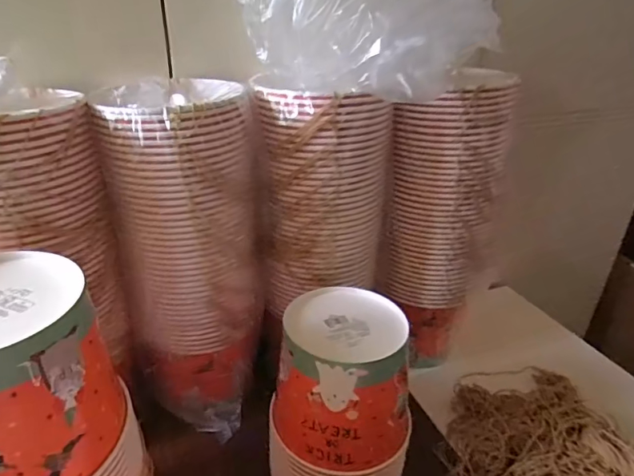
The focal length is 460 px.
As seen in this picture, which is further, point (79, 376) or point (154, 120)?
point (154, 120)

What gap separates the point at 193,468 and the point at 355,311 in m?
0.29

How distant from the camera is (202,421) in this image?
2.027 feet

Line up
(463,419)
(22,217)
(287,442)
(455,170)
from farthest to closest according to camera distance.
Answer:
(463,419)
(455,170)
(287,442)
(22,217)

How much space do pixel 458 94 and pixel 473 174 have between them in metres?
0.10

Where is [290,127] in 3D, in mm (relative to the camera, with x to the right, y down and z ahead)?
(-29, -118, 484)

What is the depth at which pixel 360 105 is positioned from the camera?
48.6 cm

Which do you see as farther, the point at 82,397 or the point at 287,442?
the point at 287,442

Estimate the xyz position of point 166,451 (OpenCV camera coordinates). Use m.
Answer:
(-0.194, 0.276, 0.576)

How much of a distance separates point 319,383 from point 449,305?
294 mm

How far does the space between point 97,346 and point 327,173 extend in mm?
295

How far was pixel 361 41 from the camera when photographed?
450 mm

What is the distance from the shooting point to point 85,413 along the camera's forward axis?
322 mm

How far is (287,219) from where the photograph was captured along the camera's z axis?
550mm

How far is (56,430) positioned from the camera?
30.1cm

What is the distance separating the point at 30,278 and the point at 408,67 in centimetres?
40.6

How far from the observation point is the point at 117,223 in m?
0.47

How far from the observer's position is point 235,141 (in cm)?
47.6

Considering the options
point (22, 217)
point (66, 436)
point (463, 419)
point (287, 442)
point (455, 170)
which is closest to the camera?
point (66, 436)

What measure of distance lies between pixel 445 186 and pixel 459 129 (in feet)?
0.24

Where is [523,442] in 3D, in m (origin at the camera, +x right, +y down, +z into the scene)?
(0.250, 0.250, 0.583)

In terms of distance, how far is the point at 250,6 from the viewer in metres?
0.50
